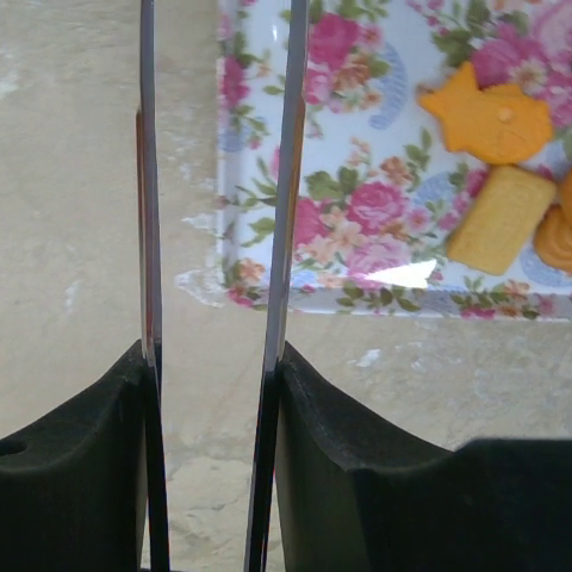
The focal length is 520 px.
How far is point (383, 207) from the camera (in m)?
0.280
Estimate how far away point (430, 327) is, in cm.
30.9
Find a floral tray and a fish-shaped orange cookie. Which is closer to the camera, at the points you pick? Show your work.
Floral tray: pixel (389, 190), depth ≈ 27.6 cm
Fish-shaped orange cookie: pixel (493, 119), depth ≈ 24.1 cm
Compare the depths: 24.1 < 27.6
Closer to the camera: fish-shaped orange cookie
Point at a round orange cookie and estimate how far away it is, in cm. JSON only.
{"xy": [567, 253], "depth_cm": 26.9}
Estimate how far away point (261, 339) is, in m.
0.320
